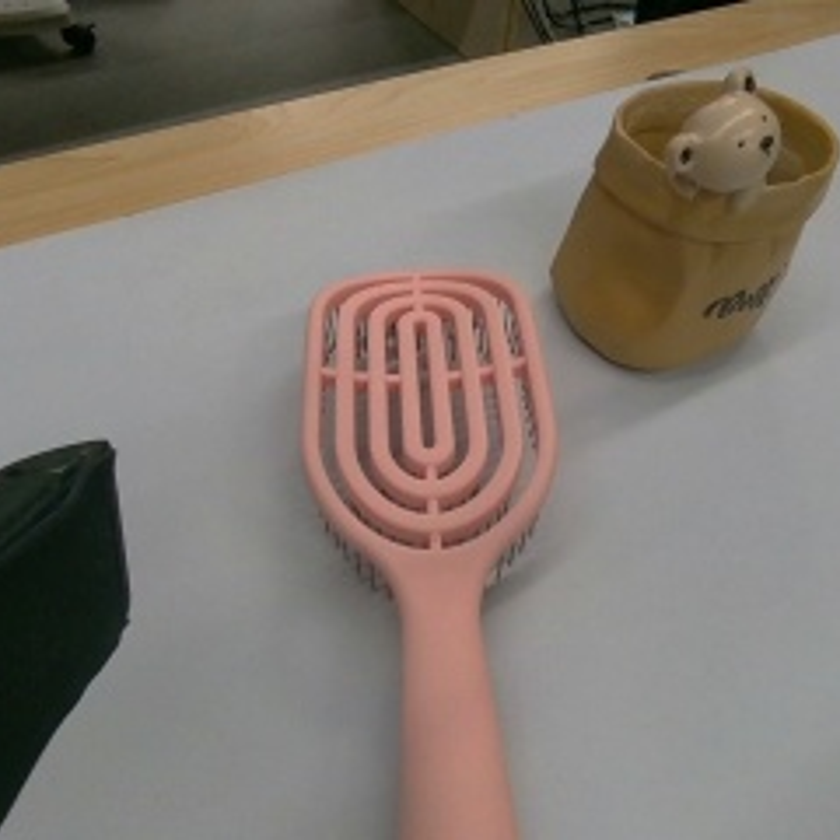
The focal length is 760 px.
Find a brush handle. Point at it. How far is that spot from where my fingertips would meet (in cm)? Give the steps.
Where the fingertips would meet: at (479, 470), depth ≈ 11.4 cm
Brush handle: at (456, 785), depth ≈ 16.2 cm
Ahead = object depth - fingertip depth = 16.2 - 11.4 = 4.8 cm
Right of the fingertips ≈ -0.1 cm
Down from the fingertips ≈ 7.1 cm
Total distance = √(ahead² + right² + down²) = √(4.8² + (-0.1)² + 7.1²) = 8.6 cm
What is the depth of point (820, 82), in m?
0.449
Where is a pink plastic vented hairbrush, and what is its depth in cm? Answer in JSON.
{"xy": [432, 432], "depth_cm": 22.3}
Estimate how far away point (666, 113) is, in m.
0.274
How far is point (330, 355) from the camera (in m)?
0.246
